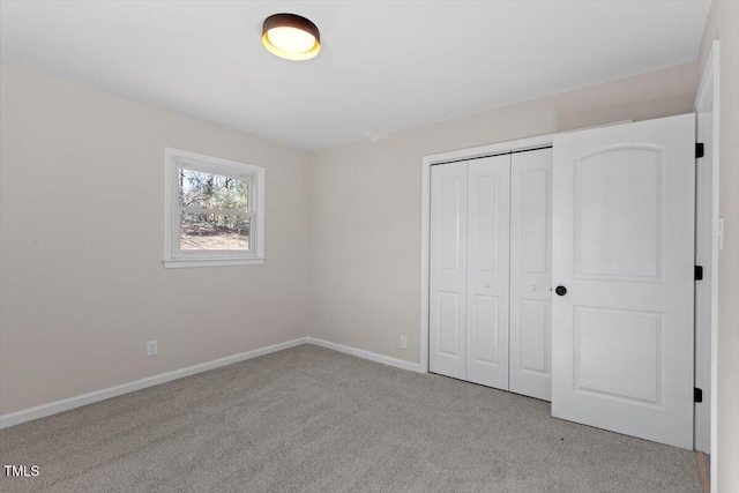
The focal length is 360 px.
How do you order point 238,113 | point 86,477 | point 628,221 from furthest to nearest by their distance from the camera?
point 238,113
point 628,221
point 86,477

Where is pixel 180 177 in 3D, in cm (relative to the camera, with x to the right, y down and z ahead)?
(-181, -66, 349)

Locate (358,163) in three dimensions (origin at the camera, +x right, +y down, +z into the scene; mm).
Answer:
(-126, -954, 4172)

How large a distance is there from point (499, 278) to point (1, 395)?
3749 mm

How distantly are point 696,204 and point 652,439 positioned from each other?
1472 mm

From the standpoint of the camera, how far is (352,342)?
13.8 feet

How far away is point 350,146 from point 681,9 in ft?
9.82

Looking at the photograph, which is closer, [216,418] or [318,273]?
[216,418]

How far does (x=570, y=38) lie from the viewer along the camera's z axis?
2.16 m

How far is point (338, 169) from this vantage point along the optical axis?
4.36m

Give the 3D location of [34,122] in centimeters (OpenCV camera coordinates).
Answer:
(-237, -87, 257)

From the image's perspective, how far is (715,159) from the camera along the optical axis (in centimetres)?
166

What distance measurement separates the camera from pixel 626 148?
238 centimetres

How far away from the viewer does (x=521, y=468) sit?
2025 millimetres

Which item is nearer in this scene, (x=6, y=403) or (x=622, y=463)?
(x=622, y=463)

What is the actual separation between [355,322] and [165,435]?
7.23ft

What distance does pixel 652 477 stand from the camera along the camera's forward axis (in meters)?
1.94

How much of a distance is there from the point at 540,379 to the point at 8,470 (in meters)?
3.51

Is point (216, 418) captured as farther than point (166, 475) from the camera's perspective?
Yes

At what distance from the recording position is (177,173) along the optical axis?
344 cm

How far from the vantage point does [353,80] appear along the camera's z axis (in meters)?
2.71

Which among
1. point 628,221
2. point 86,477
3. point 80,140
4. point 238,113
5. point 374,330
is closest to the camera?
point 86,477

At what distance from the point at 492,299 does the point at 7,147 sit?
3803mm
